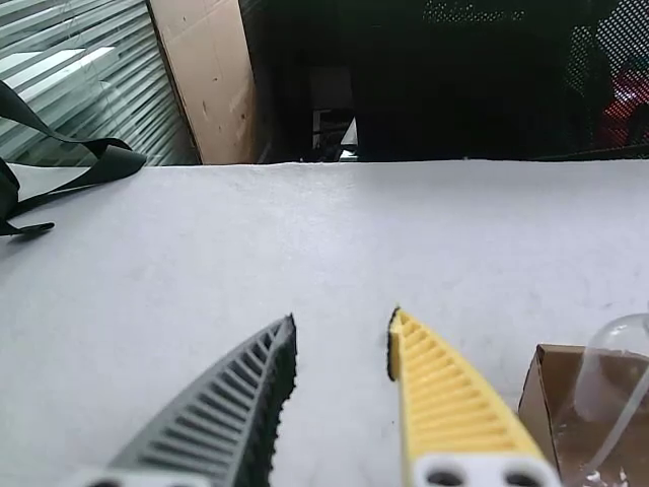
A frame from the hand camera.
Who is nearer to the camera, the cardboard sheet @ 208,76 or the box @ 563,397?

The box.

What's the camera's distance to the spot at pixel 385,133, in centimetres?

58.1 cm.

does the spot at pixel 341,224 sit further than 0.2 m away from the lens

Yes.

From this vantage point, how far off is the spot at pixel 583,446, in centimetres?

18.4 cm.

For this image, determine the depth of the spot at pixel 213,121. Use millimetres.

1048 mm.

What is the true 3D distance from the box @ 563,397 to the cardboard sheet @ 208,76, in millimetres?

1005 mm.

